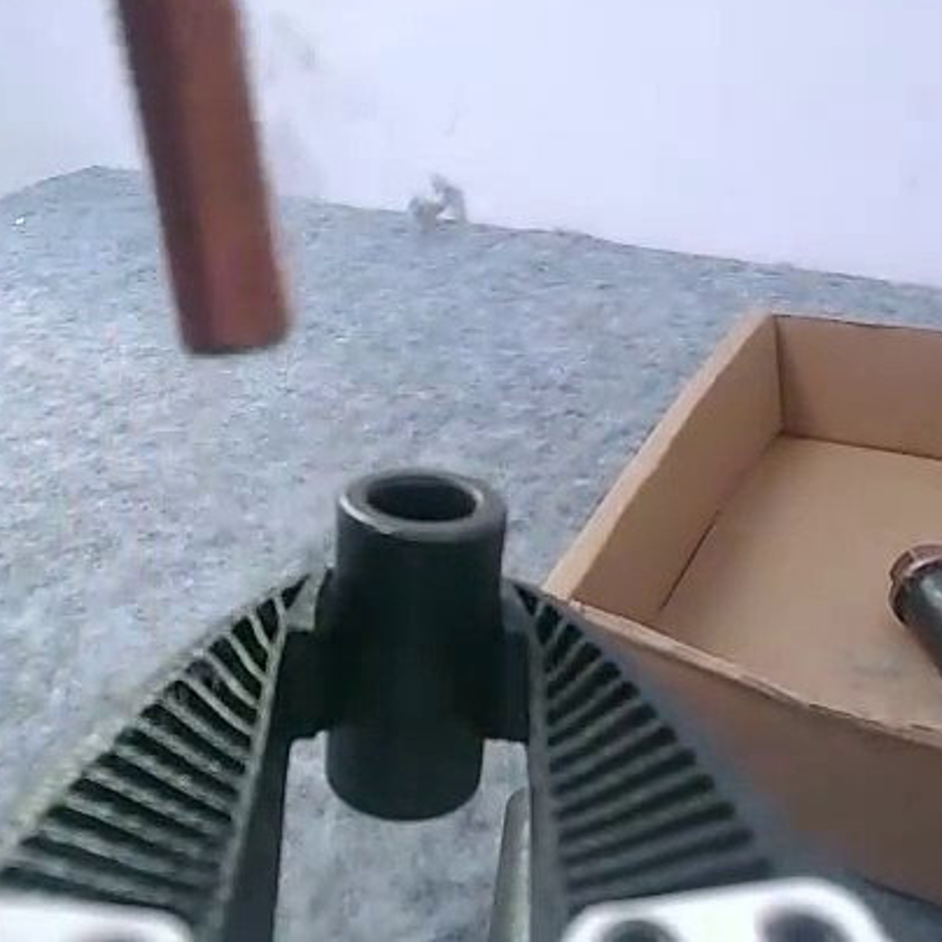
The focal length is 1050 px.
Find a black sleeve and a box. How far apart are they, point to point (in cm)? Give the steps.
Black sleeve: pixel (413, 619), depth: about 11.1 cm
Box: pixel (712, 455), depth: about 27.5 cm
Difference in the image plane: about 6.9 cm
Depth difference = 27.5 - 11.1 = 16.4 cm
Distance = sqrt(difference in the image plane^2 + depth difference^2) = sqrt(6.9^2 + 16.4^2) = 17.8 cm
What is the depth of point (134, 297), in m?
0.48
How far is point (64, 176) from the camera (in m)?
0.69
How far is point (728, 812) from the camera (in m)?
0.09
